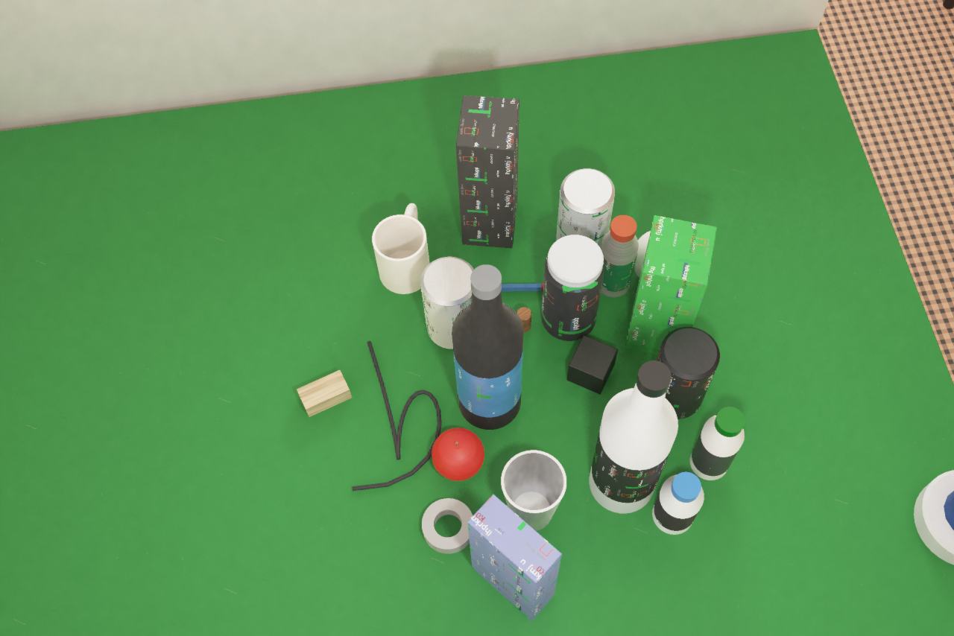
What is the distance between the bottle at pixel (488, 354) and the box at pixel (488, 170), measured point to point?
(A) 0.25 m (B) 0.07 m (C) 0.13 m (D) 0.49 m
A
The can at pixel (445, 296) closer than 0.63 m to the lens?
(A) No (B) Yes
A
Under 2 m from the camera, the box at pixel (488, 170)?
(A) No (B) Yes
B
